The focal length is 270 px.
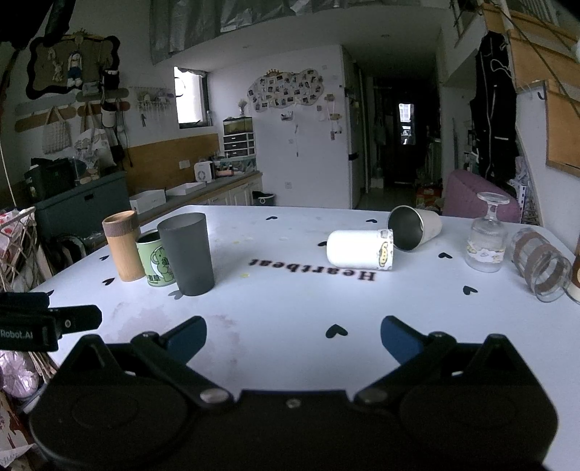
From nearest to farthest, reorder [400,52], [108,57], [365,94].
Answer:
[108,57] → [400,52] → [365,94]

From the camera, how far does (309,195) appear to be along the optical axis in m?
2.95

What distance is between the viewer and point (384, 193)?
359.3 centimetres

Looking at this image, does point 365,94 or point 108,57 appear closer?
point 108,57

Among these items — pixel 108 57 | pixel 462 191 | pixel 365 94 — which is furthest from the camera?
pixel 365 94

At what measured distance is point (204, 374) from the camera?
237 mm

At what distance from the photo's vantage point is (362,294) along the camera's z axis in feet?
1.13

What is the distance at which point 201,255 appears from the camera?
0.35 metres

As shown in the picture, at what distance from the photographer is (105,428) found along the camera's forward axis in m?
0.04

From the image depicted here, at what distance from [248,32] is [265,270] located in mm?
2254

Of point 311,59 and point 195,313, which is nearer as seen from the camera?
point 195,313

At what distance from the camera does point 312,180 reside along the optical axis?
2867 mm

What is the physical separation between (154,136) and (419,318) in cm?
269.5

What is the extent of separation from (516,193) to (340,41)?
2.30m

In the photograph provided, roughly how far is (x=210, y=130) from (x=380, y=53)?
219.1 cm

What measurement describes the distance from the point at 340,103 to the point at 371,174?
1624 mm

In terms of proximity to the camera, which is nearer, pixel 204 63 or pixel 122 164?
pixel 122 164

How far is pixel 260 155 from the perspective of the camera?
2.97m

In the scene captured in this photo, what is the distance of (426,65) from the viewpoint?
2.50 m

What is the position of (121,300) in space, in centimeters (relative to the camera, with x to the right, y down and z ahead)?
(-27.8, 7.7, 36.2)

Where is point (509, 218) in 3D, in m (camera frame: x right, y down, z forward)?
(0.683, -0.107, 0.659)

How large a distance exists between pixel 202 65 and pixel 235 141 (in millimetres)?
1027

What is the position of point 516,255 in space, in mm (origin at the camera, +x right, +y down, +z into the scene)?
(350, 7, 324)
